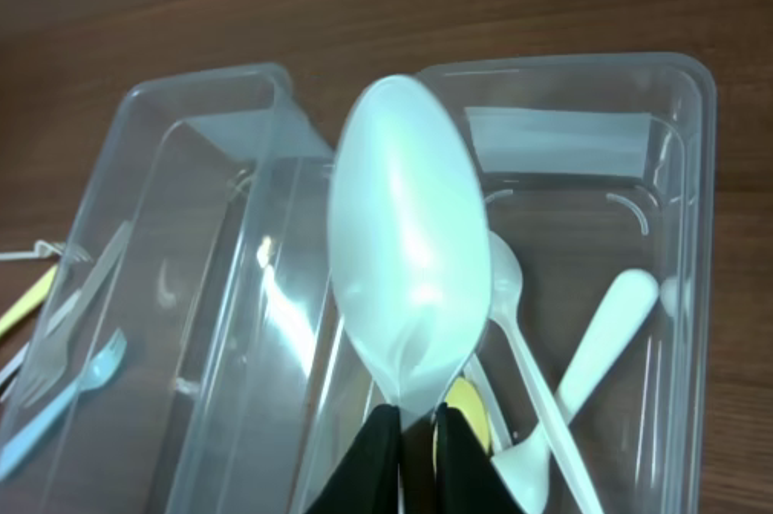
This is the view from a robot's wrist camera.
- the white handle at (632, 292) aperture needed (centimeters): 2
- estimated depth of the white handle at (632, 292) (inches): 10
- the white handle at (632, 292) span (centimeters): 8
